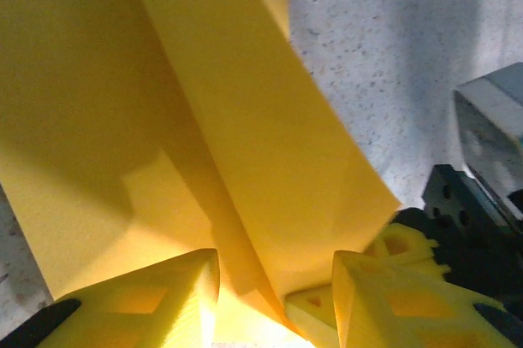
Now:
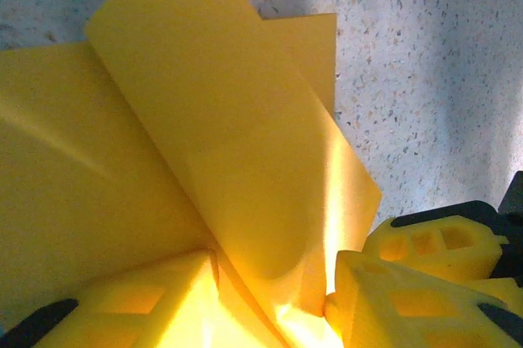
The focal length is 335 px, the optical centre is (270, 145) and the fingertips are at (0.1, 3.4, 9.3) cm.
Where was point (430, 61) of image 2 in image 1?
[393, 8]
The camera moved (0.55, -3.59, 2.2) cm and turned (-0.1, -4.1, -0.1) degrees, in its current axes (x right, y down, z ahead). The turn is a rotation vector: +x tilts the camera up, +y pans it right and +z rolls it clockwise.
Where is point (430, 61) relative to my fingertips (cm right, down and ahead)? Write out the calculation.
Same point in image 1: (393, 8)
Lens distortion: small
Corrected for the turn = (393, 8) rotated by (0.1, 4.1, 0.1) degrees = (421, 3)
Shift in y = 3 - 61 = -58 px
Pixels from centre = 3 - 145 = -142 px
Depth = (focal length * move down - pixels from centre * move ahead) / shift = (335 * (-3.59) - (-142) * 2.2) / (-58) = (-1202.65 - (-312.4)) / (-58) = -890.25 / (-58) = 15.3 cm
Right of the camera = (x - centre x) * depth / focal length = (430 - 270) * 15.3 / 335 = 7.3 cm
Down from the camera = (y - centre y) * depth / focal length = (61 - 145) * 15.3 / 335 = -3.8 cm
From the fingertips = (right, down, depth) - fingertips = (7.3, -3.8, 15.3) - (0.1, 3.4, 9.3) = (7.2, -7.2, 6.0) cm
Would closing now pinch that exact spot? no
